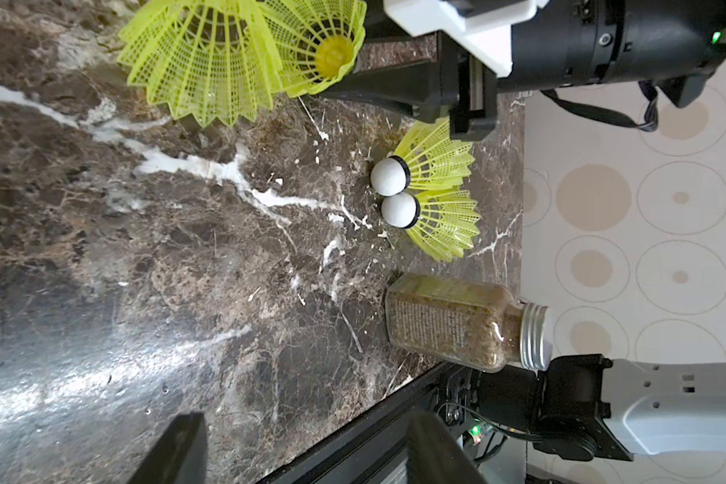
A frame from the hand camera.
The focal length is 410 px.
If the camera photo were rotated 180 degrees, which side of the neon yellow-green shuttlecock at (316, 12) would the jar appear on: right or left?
left

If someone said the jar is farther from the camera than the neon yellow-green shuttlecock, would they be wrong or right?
right

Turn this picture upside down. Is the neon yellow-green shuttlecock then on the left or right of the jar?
right

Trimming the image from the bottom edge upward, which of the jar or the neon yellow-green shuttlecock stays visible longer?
the neon yellow-green shuttlecock

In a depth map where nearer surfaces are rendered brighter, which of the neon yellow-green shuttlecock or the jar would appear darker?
the jar

